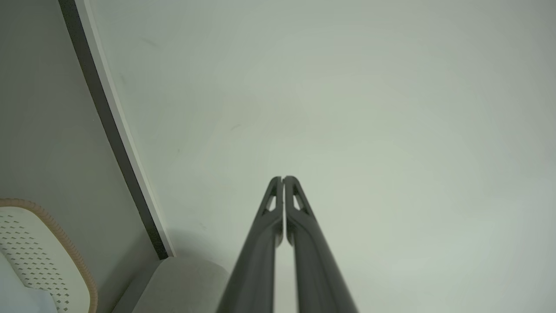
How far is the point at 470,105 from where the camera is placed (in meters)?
0.527

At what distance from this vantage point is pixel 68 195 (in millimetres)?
476

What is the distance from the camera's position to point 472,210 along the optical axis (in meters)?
0.674

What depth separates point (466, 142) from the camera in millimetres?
572

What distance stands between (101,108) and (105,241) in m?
0.369

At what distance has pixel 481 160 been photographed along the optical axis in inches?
23.32

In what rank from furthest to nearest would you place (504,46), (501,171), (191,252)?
(191,252)
(501,171)
(504,46)

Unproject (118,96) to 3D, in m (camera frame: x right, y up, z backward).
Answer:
(-0.418, 0.183, -0.546)

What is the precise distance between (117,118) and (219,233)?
481 mm

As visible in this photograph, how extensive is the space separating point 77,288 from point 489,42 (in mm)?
1009

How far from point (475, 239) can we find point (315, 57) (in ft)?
2.777

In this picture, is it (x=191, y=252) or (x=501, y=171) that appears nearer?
(x=501, y=171)

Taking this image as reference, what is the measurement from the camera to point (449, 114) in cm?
54.1

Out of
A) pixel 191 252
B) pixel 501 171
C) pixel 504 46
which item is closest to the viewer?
pixel 504 46

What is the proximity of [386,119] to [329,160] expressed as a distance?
7.26 inches

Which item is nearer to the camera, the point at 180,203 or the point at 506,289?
the point at 180,203

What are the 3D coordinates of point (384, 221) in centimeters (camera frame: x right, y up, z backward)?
(36.3, -19.1, -71.6)

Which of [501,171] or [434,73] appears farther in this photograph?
[501,171]

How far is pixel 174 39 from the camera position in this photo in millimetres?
483

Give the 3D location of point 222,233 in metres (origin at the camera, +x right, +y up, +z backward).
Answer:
(-0.200, -0.246, -0.769)

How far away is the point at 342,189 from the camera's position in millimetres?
662

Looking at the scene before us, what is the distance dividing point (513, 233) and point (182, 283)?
113.3cm

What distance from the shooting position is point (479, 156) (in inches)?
23.13
